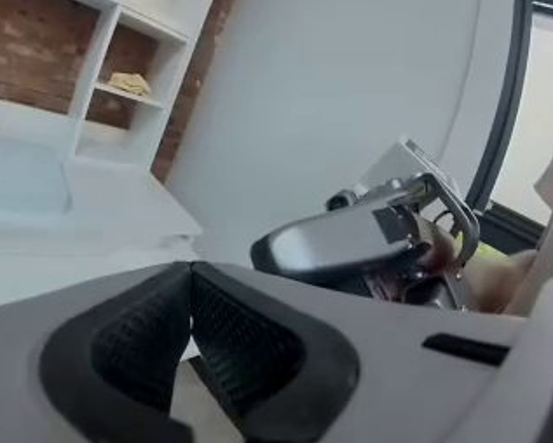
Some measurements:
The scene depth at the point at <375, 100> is 760 millimeters.
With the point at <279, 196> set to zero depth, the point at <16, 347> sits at -921 millimeters.
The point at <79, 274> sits 455 millimeters from the camera.
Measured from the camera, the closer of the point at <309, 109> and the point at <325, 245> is the point at <325, 245>.
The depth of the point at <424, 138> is 708 millimeters.
